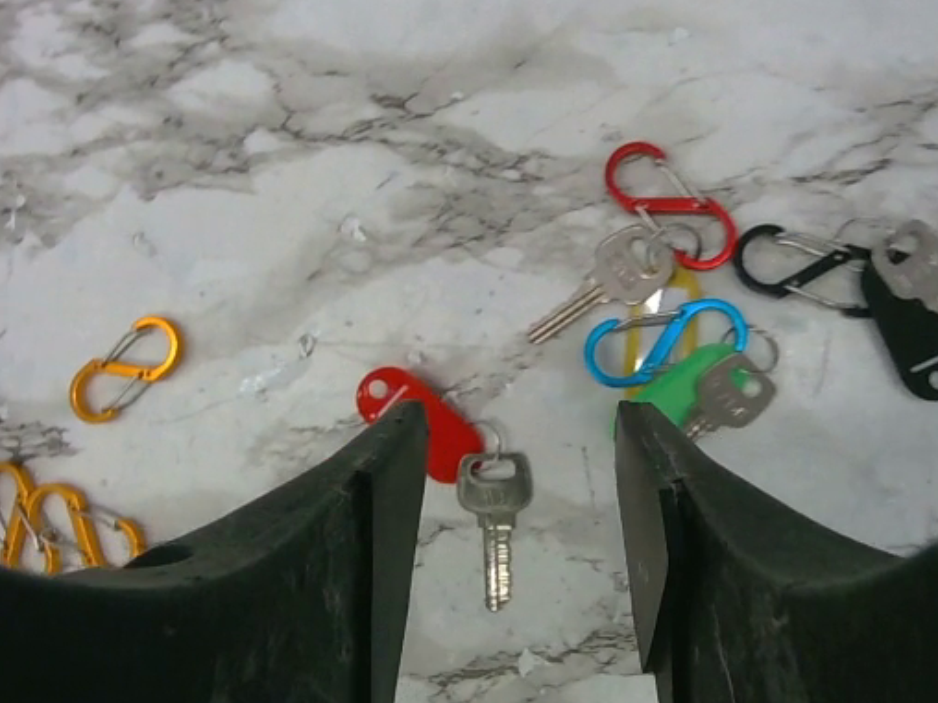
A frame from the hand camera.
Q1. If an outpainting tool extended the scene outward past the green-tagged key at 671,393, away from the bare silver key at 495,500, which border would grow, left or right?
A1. right

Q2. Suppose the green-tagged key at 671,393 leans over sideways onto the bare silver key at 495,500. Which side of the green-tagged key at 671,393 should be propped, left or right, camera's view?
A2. left

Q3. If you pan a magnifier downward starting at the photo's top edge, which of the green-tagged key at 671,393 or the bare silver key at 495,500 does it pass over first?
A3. the green-tagged key

